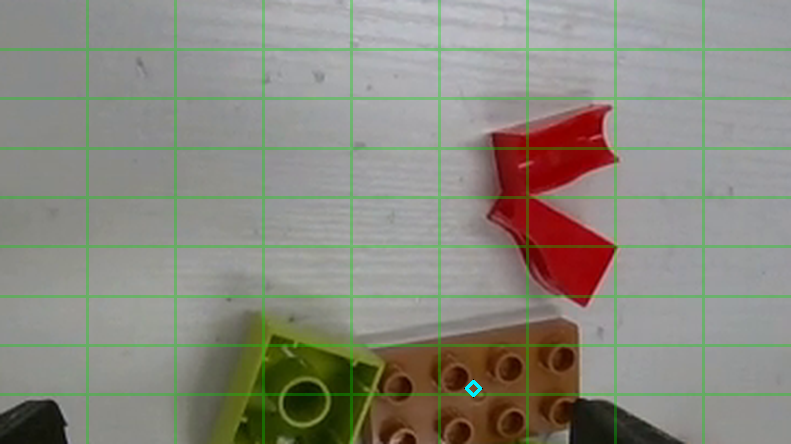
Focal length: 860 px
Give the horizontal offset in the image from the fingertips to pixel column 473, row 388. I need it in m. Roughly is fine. Right by 0.04 m.
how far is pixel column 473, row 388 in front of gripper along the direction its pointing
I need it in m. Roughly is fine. Approximately 0.05 m.
